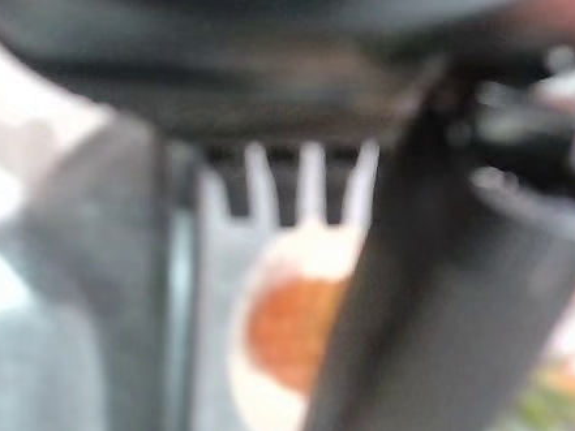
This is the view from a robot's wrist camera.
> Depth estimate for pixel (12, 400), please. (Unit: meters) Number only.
0.191
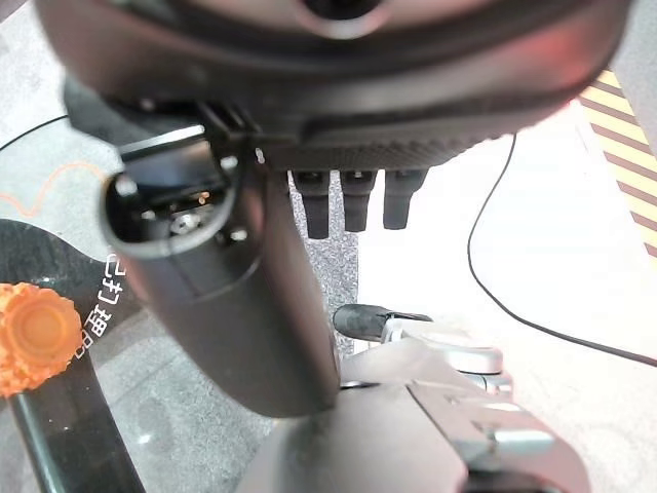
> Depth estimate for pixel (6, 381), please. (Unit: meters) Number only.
0.258
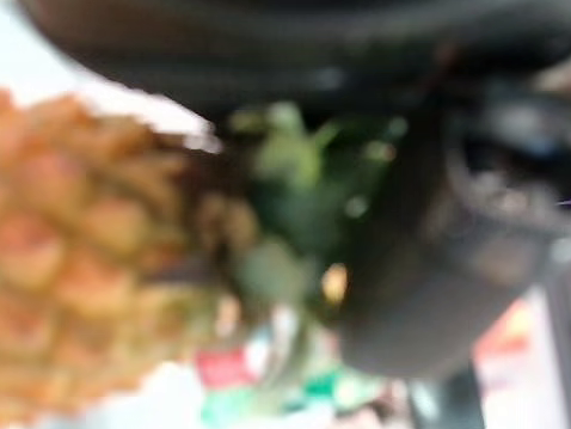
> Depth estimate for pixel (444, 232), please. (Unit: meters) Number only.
0.066
